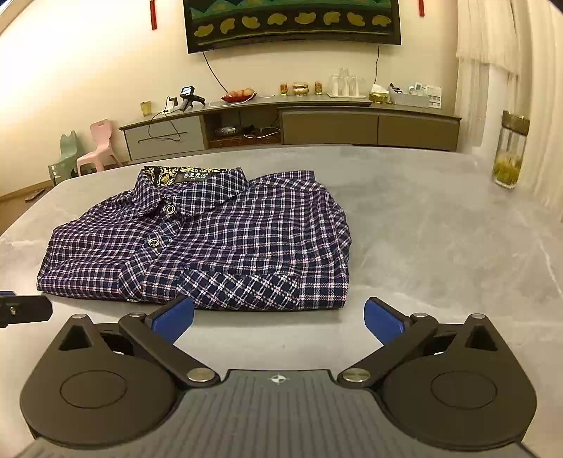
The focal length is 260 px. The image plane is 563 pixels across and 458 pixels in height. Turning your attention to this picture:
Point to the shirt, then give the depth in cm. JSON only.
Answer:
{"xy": [229, 240], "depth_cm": 26.5}

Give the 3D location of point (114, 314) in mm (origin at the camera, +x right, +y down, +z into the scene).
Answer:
(-153, 71, 207)

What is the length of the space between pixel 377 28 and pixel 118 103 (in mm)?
1956

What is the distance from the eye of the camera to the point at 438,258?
0.214 m

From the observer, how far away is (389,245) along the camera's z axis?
237 mm

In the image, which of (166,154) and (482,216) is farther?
(166,154)

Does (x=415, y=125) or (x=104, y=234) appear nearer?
(x=104, y=234)

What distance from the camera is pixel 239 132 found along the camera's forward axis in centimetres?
157.6

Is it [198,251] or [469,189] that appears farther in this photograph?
[469,189]

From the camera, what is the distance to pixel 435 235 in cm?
24.2

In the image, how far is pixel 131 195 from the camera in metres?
0.349

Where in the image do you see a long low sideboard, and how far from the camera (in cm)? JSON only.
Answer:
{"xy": [316, 123], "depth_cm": 136.9}

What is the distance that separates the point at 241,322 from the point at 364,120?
1437 millimetres

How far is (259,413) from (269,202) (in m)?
0.277

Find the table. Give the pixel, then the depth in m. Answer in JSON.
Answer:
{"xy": [439, 247], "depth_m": 0.227}

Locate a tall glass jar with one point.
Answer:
[510,155]

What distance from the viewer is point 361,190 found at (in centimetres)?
33.3

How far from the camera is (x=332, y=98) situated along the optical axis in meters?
1.393

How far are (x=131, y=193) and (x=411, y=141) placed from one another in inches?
59.58

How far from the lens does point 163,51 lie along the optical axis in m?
1.406

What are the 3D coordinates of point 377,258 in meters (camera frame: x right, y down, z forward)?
(0.089, 0.018, 0.224)
